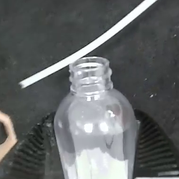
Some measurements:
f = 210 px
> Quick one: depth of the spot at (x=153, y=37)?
I'd say 0.112 m.
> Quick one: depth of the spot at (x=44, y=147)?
I'd say 0.104 m.
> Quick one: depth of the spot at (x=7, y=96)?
I'd say 0.130 m.
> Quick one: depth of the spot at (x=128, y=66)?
I'd say 0.120 m.
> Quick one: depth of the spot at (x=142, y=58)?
I'd say 0.117 m.
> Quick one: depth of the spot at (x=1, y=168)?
I'd say 0.087 m.
